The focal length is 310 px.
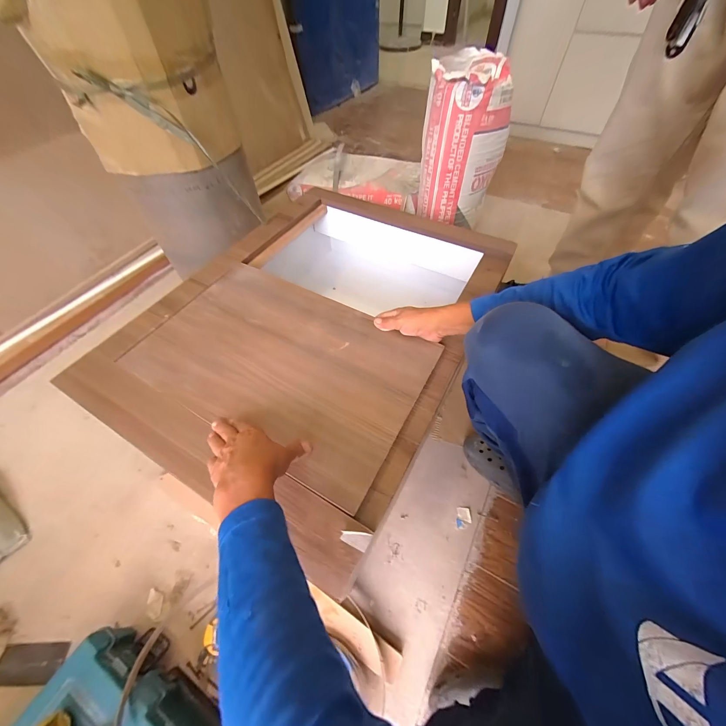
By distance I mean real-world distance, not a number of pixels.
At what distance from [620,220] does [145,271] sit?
1318 mm

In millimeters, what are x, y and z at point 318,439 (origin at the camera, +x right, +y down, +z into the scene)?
(-70, 120, 479)

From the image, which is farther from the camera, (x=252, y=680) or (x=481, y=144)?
(x=481, y=144)

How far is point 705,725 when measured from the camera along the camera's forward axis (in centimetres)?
13.3

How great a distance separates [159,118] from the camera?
0.64 metres

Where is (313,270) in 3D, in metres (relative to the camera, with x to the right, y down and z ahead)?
(-0.186, -0.345, 1.141)

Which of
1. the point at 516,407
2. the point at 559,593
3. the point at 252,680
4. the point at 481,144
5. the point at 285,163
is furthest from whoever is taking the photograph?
the point at 285,163

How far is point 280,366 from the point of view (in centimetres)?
55.7

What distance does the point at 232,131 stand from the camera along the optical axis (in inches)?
31.28

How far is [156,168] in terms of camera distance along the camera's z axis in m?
0.72

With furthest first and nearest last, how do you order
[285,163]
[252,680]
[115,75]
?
1. [285,163]
2. [115,75]
3. [252,680]

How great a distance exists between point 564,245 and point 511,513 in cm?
62.4

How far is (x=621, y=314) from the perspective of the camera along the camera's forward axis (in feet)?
1.16

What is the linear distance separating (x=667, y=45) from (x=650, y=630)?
0.67 meters

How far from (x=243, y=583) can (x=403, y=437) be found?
30.7cm

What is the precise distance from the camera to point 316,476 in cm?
44.9

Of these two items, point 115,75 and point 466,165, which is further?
point 466,165

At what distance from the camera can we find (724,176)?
383 millimetres

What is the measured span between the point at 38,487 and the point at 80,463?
3.56 inches

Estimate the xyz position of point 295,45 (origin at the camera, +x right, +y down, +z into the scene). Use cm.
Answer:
(-36.7, -173.1, 167.0)

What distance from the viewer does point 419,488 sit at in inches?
26.58

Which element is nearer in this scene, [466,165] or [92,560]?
[92,560]

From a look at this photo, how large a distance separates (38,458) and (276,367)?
2.261 feet
